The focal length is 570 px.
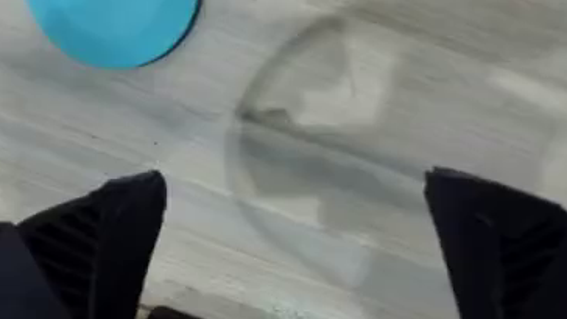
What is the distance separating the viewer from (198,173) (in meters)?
0.40

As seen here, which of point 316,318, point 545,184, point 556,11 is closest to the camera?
point 556,11

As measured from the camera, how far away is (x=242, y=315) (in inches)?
16.62

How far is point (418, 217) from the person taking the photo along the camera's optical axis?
393 millimetres

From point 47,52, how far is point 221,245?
0.18 meters

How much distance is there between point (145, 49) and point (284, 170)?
12.3 centimetres

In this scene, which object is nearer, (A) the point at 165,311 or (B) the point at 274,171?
(B) the point at 274,171

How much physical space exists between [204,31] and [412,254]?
0.21m

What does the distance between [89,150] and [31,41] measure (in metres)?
0.08

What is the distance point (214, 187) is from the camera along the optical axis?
400 millimetres

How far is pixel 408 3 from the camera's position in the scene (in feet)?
1.18

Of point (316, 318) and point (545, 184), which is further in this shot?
point (316, 318)

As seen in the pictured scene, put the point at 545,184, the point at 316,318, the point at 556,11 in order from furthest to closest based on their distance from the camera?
the point at 316,318 > the point at 545,184 > the point at 556,11

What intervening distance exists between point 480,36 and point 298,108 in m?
0.13

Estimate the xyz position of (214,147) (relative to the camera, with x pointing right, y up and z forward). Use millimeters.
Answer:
(-48, 9, 393)

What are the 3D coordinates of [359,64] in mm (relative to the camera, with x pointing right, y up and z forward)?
(49, 62, 371)

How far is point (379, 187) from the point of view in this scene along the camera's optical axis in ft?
1.28

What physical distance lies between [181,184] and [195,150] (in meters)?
0.03

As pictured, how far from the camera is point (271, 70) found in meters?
0.38

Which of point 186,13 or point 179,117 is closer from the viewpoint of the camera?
point 186,13

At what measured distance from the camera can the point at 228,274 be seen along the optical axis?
16.35 inches

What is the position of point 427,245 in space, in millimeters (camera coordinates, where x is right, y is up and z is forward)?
(100, -60, 397)

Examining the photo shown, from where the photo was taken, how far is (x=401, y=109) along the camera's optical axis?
376 mm
